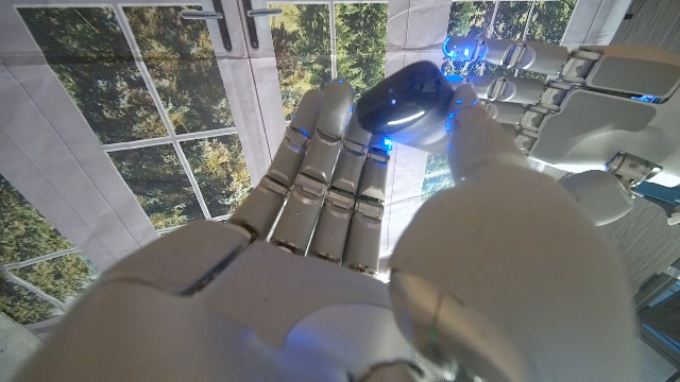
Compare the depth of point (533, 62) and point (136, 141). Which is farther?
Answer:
Point (136, 141)
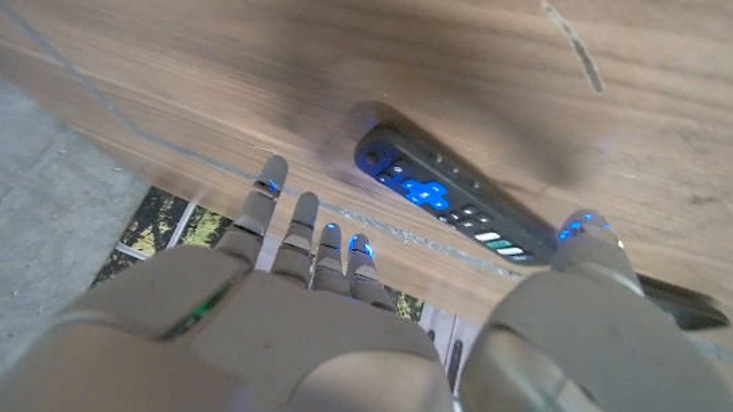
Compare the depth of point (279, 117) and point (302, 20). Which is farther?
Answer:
Point (279, 117)
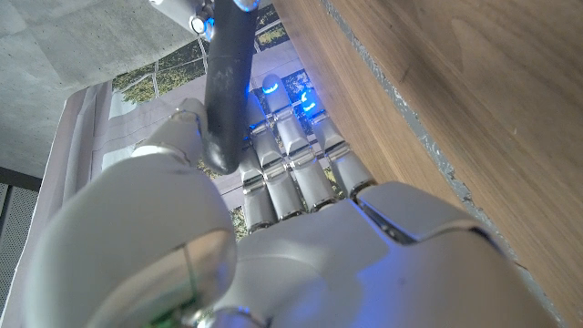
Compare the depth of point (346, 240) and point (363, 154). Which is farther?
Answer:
Point (363, 154)
